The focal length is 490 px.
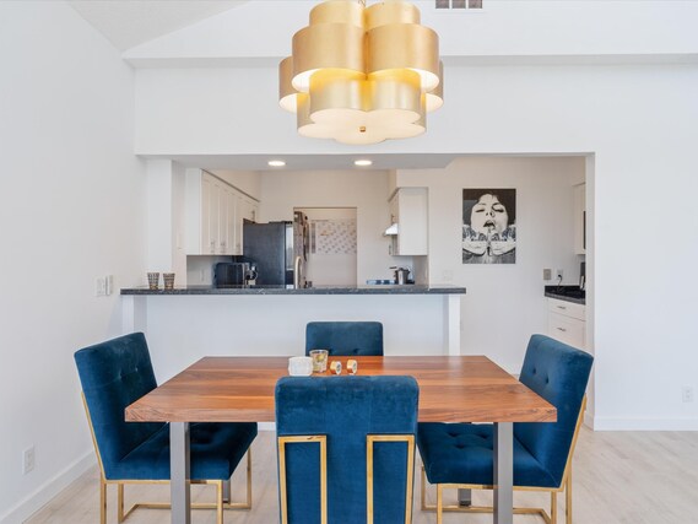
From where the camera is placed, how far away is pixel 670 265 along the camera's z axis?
3.40 meters

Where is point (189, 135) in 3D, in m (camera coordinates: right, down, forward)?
(-1.11, -0.88, 3.38)

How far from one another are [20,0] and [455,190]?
382cm

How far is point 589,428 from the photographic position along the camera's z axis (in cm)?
344

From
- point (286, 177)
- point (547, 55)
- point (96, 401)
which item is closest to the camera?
point (96, 401)

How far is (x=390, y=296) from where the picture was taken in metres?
3.34

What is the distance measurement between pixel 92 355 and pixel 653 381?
3.51 meters

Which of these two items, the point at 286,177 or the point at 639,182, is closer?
the point at 639,182

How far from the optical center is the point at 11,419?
2.16 m

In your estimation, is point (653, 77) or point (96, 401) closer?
point (96, 401)

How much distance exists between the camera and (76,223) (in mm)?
2662

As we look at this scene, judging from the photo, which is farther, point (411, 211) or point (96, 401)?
point (411, 211)

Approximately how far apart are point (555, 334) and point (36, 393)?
13.9 ft

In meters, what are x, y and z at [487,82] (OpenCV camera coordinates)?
(0.96, -1.23, 3.36)

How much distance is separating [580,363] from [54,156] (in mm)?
2615

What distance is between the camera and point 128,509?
7.57ft

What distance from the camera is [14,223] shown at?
2164 millimetres

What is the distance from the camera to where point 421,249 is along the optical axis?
16.7 feet

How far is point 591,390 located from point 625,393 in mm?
217

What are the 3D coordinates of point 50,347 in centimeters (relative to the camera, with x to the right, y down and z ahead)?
(-150, 43, 244)

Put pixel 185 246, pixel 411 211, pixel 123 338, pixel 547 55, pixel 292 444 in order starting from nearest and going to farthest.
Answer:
pixel 292 444
pixel 123 338
pixel 547 55
pixel 185 246
pixel 411 211

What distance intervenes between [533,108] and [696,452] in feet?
7.94

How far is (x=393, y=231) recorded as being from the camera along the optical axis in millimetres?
5507
